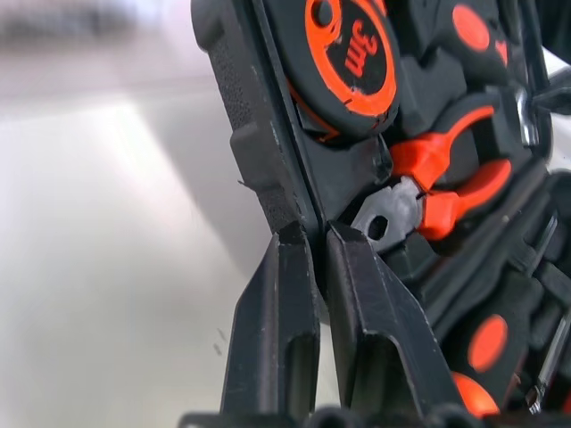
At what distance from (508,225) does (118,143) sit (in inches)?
7.70

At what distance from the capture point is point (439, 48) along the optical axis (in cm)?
14.6

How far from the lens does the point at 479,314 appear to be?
137 mm

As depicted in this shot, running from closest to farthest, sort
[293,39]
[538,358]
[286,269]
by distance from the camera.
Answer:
[286,269]
[293,39]
[538,358]

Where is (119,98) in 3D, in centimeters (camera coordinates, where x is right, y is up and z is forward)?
(-9.6, 6.8, 20.2)

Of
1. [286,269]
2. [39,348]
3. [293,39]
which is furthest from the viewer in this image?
[39,348]

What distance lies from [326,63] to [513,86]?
5.69 inches

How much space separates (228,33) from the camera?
93 millimetres

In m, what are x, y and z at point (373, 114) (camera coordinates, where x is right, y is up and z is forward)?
(0.029, 0.033, 0.113)

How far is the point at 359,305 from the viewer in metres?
0.065

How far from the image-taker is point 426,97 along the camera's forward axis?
0.143 meters

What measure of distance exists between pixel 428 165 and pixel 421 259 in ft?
0.120

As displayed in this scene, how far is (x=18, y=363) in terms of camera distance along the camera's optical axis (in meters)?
0.112

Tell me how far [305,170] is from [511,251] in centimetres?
11.5

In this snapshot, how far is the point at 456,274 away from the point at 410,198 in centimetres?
3.5

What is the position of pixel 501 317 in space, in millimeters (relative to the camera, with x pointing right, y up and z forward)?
(86, -41, 138)

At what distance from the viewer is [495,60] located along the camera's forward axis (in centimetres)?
16.9

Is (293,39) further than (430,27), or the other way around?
(430,27)

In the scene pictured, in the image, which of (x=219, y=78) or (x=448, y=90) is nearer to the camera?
(x=219, y=78)

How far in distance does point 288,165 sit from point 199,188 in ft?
0.310

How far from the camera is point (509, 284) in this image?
0.483 ft

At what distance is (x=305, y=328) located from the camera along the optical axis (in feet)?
0.199

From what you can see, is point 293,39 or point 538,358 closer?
point 293,39
